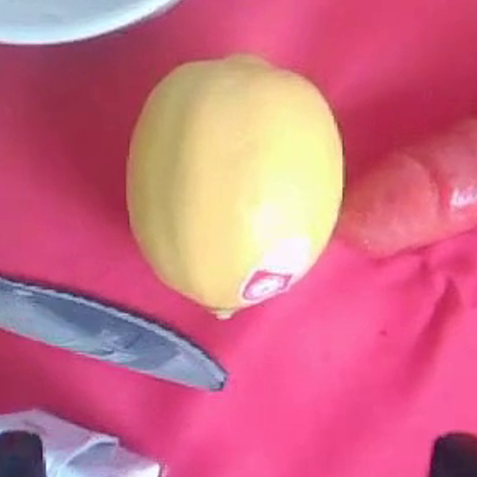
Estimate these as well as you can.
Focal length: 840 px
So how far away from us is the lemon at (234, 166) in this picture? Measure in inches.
8 in
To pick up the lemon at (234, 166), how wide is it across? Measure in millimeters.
56 mm
